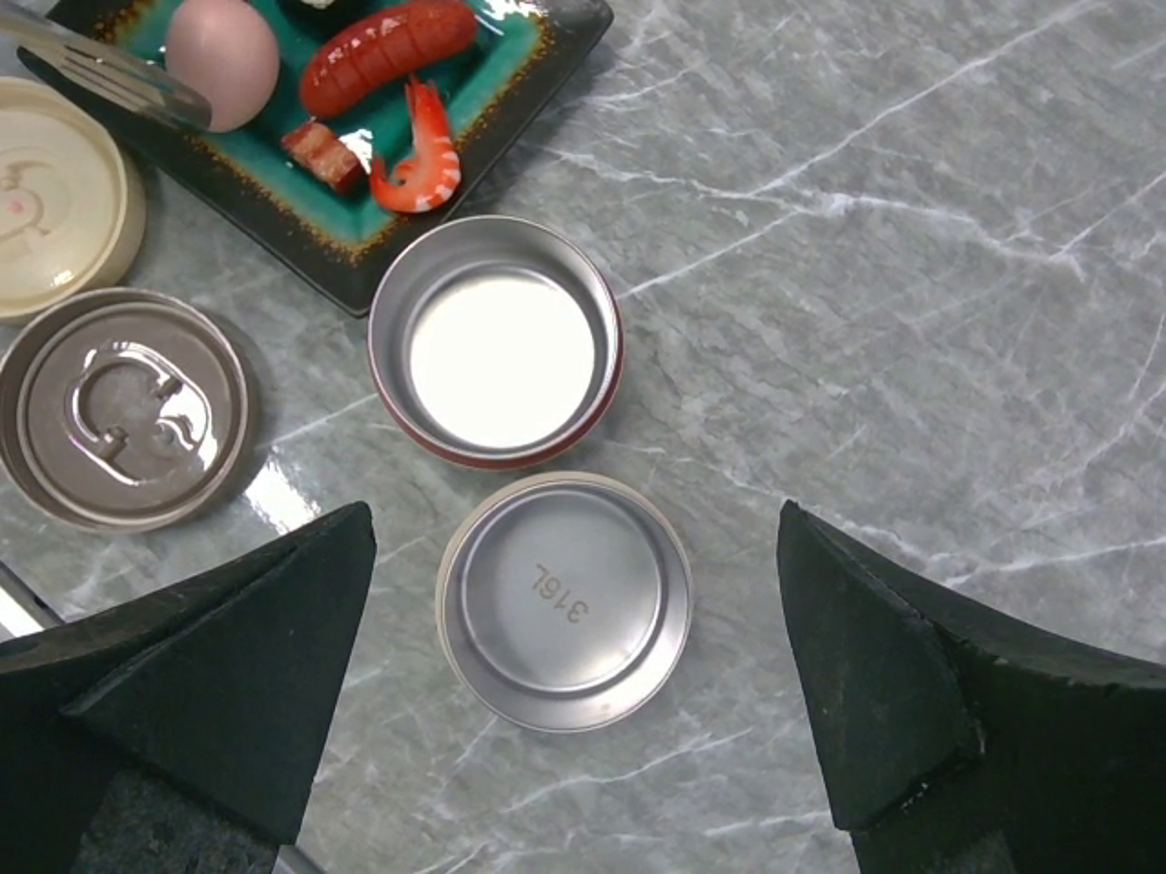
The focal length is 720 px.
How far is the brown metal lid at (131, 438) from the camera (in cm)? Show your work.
True span ~ 11.8 cm
Edges: (131, 288), (131, 532)
Apparent span = 532 - 288 = 244 px
Depth = focal length * true span / apparent span = 720 * 11.8 / 244 = 34.8 cm
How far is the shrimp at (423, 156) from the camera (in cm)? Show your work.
True span ~ 5.7 cm
Edges: (399, 211), (444, 110)
Apparent span = sqrt((444 - 399)**2 + (211 - 110)**2) = 111 px
Depth = focal length * true span / apparent span = 720 * 5.7 / 111 = 37.0 cm
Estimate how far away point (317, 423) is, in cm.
36.0
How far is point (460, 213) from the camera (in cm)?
37.3
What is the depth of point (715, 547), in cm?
37.5
